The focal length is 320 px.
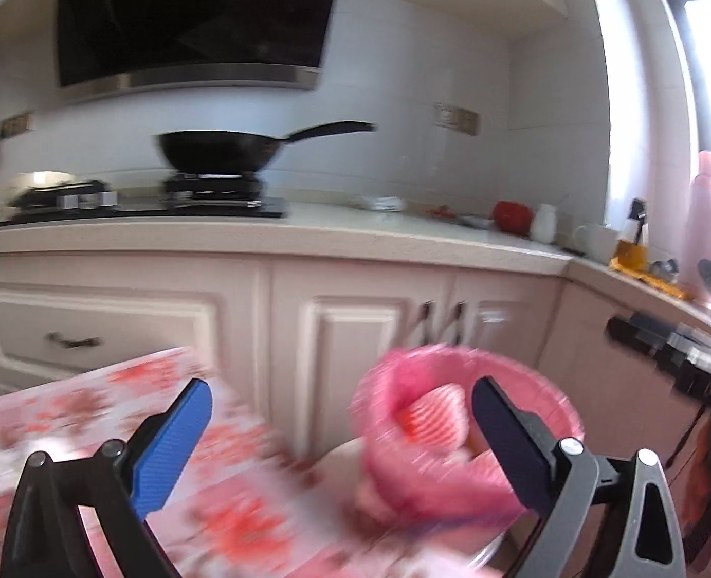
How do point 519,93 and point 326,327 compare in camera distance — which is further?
point 519,93

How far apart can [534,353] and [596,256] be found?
28.4cm

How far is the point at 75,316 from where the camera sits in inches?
15.20

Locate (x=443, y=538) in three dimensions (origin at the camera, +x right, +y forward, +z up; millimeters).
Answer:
(79, 204, -214)

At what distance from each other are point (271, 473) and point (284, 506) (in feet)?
0.136

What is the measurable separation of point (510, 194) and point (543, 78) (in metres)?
0.478

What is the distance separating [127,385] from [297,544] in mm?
303

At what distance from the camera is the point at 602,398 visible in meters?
0.454

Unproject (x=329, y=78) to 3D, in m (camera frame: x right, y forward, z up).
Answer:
(-0.075, 0.858, 0.676)

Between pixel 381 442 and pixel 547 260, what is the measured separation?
0.485 meters

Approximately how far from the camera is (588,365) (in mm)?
504

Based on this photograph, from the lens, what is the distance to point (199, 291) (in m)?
0.433

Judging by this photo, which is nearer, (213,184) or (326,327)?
(326,327)

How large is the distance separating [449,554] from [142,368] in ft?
1.461

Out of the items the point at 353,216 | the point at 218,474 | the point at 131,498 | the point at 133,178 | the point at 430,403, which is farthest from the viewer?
the point at 133,178

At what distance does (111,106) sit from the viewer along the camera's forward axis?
692 mm

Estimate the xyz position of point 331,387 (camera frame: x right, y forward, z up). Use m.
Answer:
(-0.041, 0.542, -0.174)

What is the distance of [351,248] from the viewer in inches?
17.14

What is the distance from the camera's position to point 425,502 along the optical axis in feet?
0.705

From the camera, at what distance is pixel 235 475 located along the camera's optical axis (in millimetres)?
251

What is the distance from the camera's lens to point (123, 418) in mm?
273

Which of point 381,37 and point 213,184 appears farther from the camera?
point 381,37

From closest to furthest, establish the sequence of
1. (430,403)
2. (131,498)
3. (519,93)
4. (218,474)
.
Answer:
1. (131,498)
2. (218,474)
3. (430,403)
4. (519,93)
